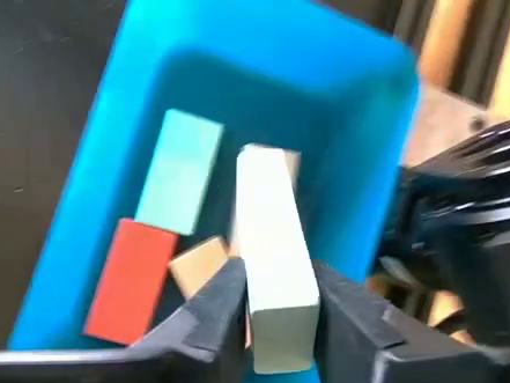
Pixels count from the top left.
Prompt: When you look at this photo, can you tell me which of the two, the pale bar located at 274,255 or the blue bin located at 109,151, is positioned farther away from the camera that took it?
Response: The blue bin

